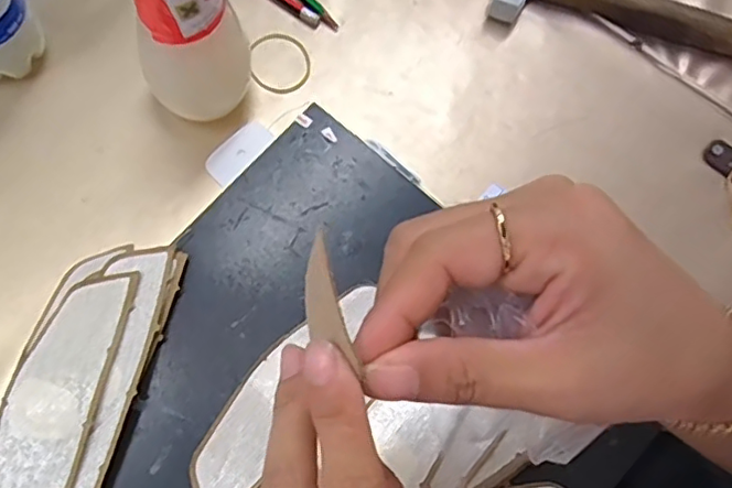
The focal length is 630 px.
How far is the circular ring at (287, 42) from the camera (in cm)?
45.4
